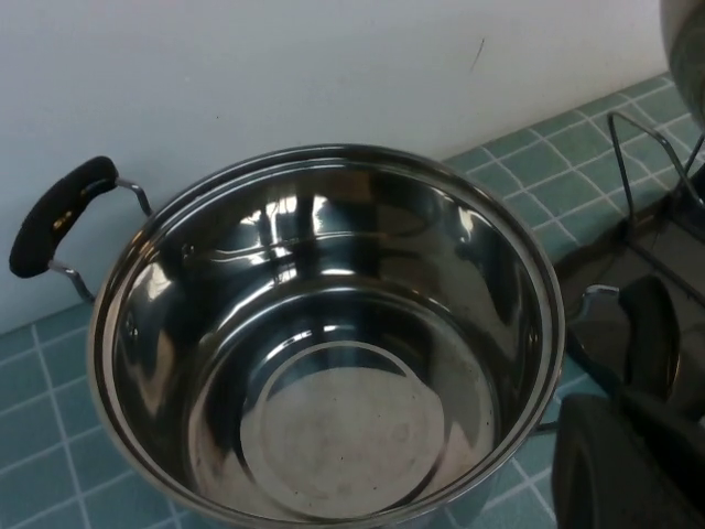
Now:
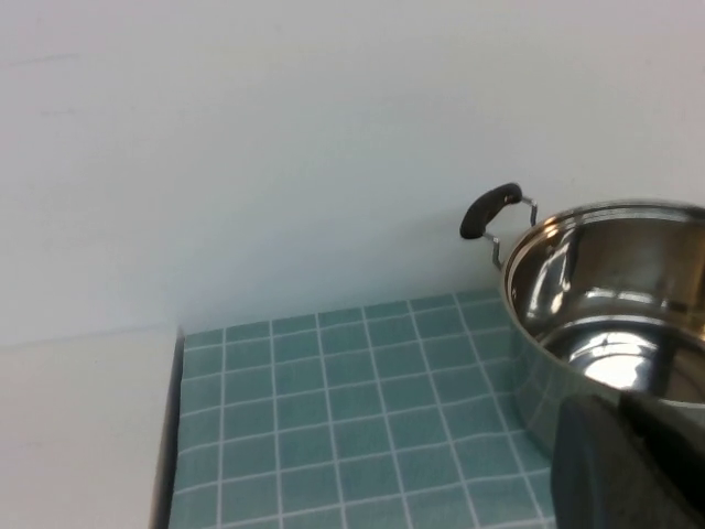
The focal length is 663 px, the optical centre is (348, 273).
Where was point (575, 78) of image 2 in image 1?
out of view
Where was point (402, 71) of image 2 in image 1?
out of view
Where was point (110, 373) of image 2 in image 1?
out of view
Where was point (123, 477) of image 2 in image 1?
out of view
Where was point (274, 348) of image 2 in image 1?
out of view
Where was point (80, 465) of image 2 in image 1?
out of view
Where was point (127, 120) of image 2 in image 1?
out of view
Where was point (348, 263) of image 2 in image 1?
out of view
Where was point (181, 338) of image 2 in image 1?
out of view
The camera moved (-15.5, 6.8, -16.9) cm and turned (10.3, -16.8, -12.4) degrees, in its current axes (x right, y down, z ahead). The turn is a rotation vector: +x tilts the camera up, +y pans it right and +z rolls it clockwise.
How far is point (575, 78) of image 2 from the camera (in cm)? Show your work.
Match in image 1: out of view, so can't triangulate
Depth ≈ 58.3 cm
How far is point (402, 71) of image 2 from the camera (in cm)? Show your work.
Match in image 1: out of view, so can't triangulate
Depth ≈ 56.4 cm
